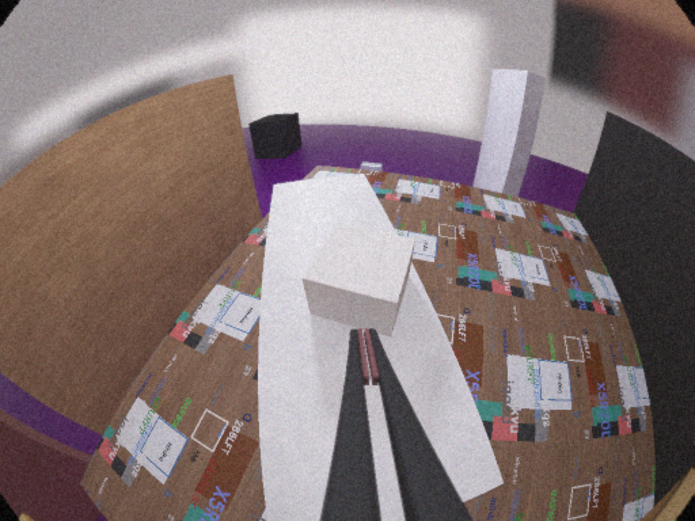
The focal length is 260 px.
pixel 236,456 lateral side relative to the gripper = Left.
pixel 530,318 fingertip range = 330 mm.
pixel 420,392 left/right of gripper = Right.
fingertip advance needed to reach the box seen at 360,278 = 172 mm.
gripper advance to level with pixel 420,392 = 113 mm.
